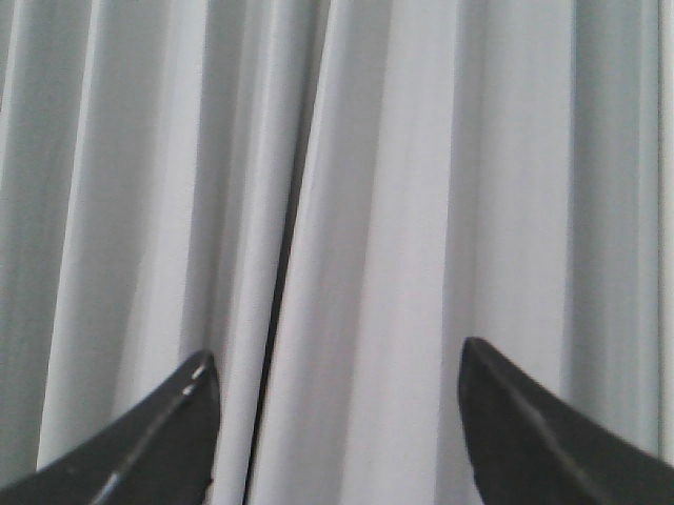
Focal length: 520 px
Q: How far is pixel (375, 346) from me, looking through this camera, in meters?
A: 0.670 m
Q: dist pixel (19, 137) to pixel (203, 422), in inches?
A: 26.3 in
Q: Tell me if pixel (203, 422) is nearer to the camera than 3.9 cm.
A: nope
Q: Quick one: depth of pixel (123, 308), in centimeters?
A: 67.1 cm
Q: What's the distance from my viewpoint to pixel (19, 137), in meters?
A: 0.637 m
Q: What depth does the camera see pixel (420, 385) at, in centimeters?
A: 65.1 cm
